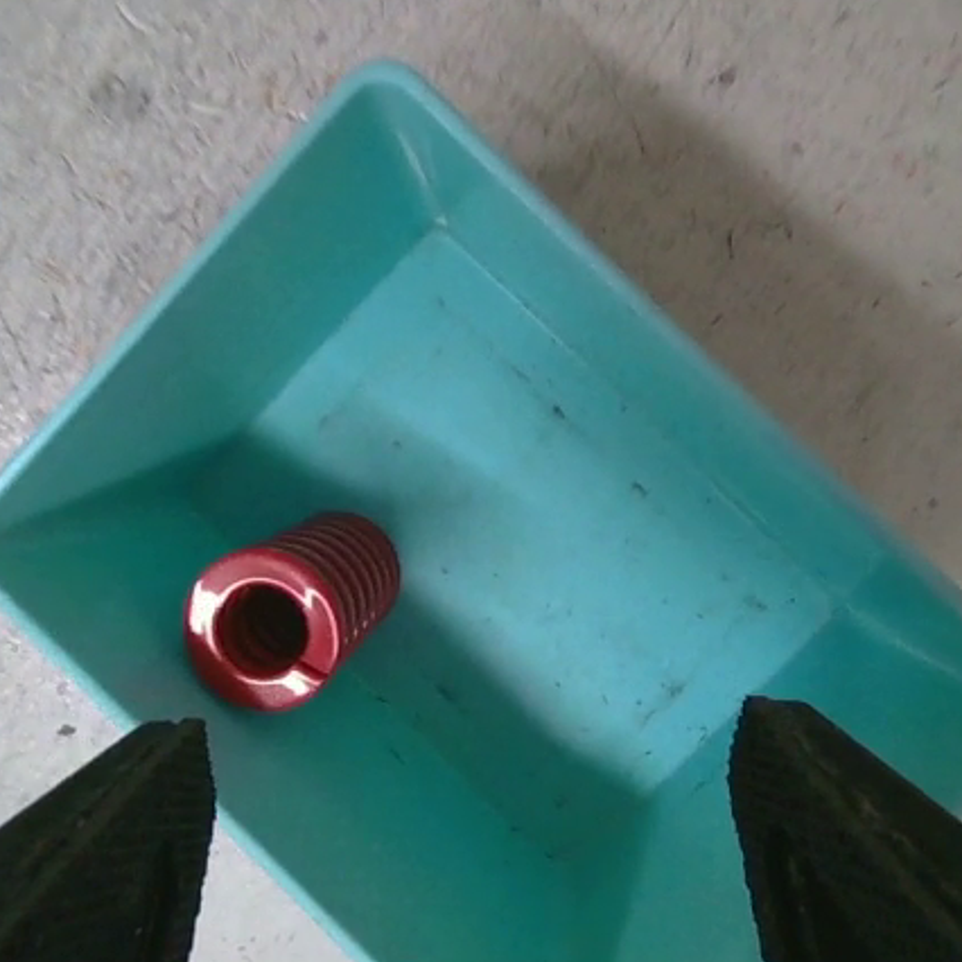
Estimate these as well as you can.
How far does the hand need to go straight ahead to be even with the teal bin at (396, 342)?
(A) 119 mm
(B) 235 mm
A
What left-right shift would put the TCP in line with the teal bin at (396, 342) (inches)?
0.6 in to the left
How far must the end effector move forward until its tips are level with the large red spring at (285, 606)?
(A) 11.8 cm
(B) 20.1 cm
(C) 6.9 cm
C
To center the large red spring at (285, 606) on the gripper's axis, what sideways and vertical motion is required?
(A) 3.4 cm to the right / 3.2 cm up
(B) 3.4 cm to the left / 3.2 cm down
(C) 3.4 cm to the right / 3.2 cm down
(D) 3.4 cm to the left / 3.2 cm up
B
